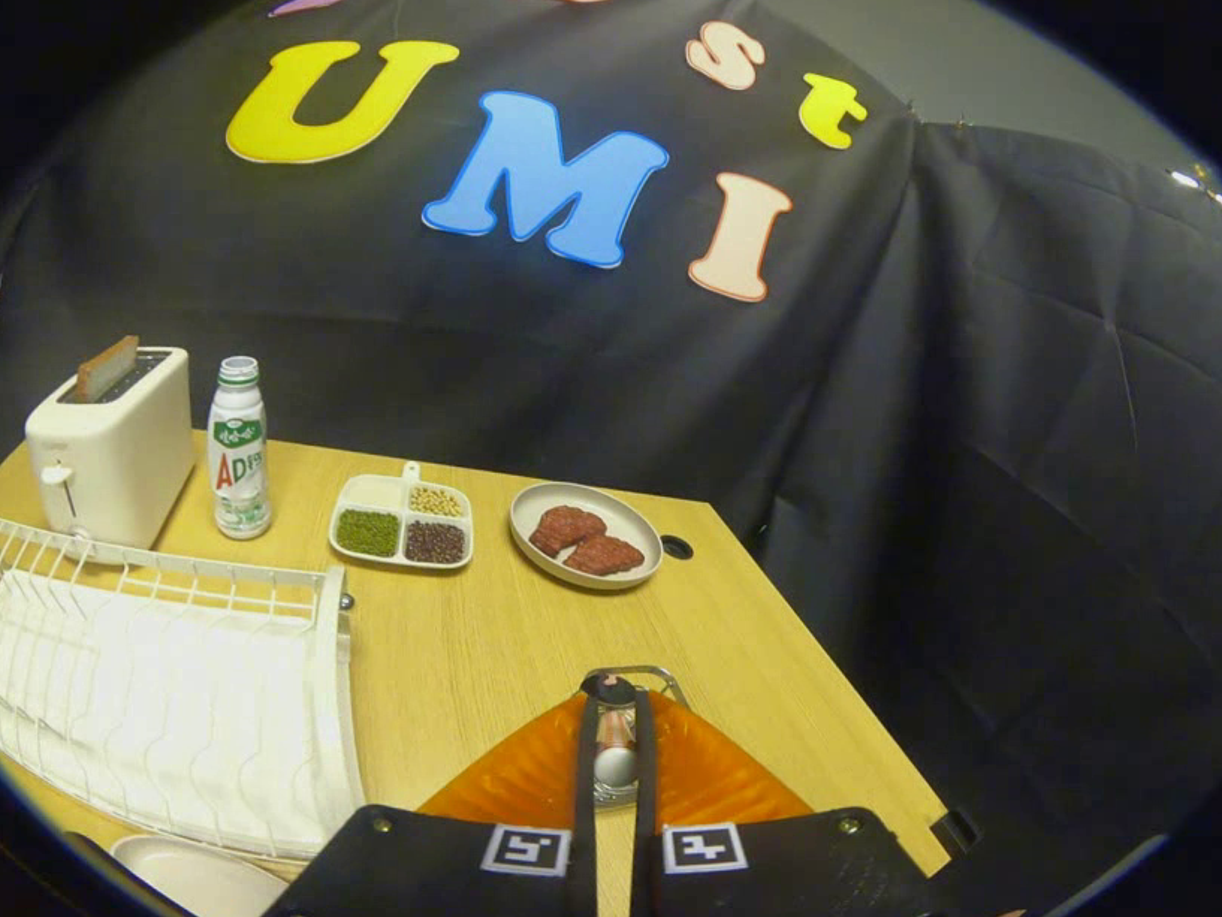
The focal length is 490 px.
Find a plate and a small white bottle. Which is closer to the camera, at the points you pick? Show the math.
Plate: pixel (549, 494), depth ≈ 62.8 cm
Small white bottle: pixel (237, 416), depth ≈ 30.8 cm
Depths: 30.8 < 62.8
Answer: small white bottle
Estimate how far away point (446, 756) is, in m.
0.295
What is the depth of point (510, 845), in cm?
6.3
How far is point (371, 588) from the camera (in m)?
0.414
